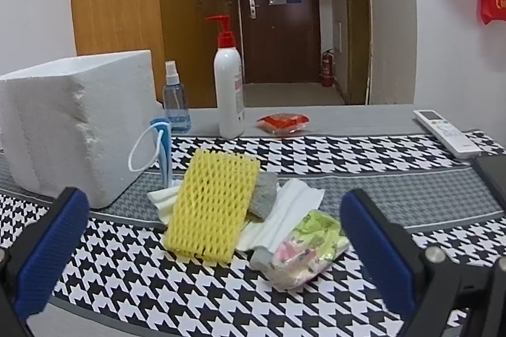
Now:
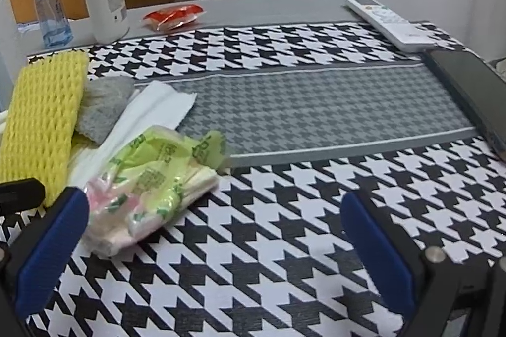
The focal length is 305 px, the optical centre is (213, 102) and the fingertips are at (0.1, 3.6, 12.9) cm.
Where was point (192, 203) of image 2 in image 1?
[334, 258]
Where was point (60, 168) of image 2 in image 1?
[236, 235]
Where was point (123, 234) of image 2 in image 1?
[306, 272]
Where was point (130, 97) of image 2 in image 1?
[277, 188]
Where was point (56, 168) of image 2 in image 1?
[233, 234]
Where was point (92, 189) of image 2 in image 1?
[285, 246]
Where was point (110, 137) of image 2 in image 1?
[273, 215]
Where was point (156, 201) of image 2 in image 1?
[322, 254]
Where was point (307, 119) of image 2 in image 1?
[397, 209]
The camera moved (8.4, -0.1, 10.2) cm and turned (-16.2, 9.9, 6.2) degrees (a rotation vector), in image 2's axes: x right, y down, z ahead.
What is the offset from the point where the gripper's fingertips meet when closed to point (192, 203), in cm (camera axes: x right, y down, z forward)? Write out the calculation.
Match in image 1: (334, 258)
Lens distortion: too large to triangulate
Depth by eye ≈ 16.1 cm
Right of the camera ≈ -1.1 cm
Down from the camera ≈ 5.5 cm
Offset = (right, down, depth) - fingertips = (-1.1, 5.5, 16.1) - (0.1, 3.6, 12.9) = (-1.2, 1.9, 3.2) cm
Is that point where the fingertips would close? no
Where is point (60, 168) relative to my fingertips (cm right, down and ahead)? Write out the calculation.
Match in image 1: (236, 235)
Lens distortion: too large to triangulate
Depth by eye ≈ 16.9 cm
Right of the camera ≈ -9.5 cm
Down from the camera ≈ 4.1 cm
Offset = (right, down, depth) - fingertips = (-9.5, 4.1, 16.9) - (0.1, 3.6, 12.9) = (-9.6, 0.5, 4.0) cm
Is that point where the fingertips would close? no
